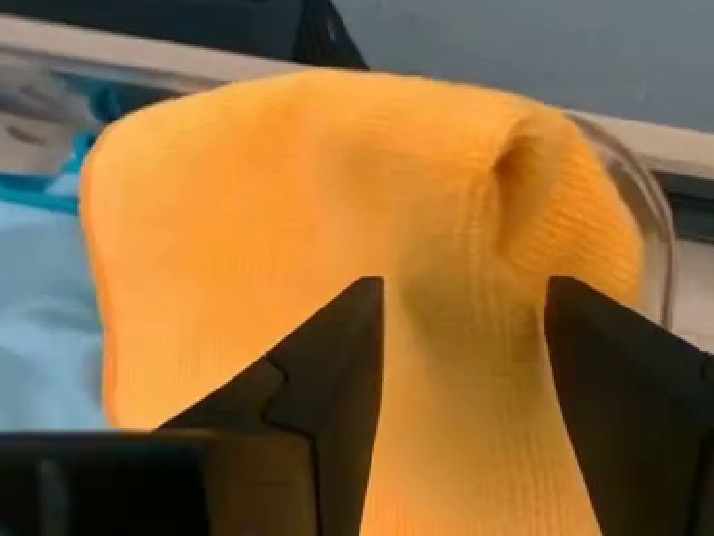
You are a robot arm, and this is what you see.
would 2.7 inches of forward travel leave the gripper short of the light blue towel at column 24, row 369 Yes.
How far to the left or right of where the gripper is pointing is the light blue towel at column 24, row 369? Left 16 centimetres.
